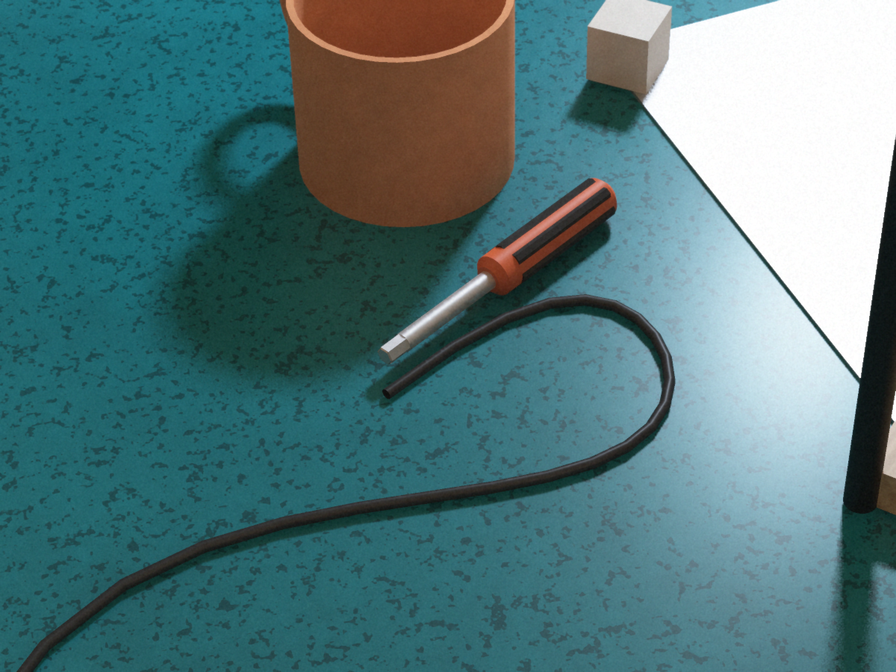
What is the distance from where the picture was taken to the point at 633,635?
0.748 metres

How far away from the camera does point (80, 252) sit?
0.896 meters

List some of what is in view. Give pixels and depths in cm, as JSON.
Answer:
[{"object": "cube", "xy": [629, 43], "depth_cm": 94.8}]

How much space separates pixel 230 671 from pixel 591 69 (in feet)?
1.127

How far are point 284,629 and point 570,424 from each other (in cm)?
13.6

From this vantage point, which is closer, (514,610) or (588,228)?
(514,610)

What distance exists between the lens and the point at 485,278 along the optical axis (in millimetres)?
861

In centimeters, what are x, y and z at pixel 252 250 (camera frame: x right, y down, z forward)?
(-7.7, -3.4, 89.5)

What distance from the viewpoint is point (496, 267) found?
860 millimetres

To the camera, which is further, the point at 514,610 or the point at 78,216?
the point at 78,216

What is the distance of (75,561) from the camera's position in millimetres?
777

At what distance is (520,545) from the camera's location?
30.64 inches

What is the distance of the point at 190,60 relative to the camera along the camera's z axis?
38.94 inches

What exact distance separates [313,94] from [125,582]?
0.218 metres

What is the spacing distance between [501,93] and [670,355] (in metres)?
0.127

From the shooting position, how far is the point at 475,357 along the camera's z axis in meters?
0.847

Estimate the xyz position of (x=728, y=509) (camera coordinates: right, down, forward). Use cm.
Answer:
(9.8, 6.0, 78.8)
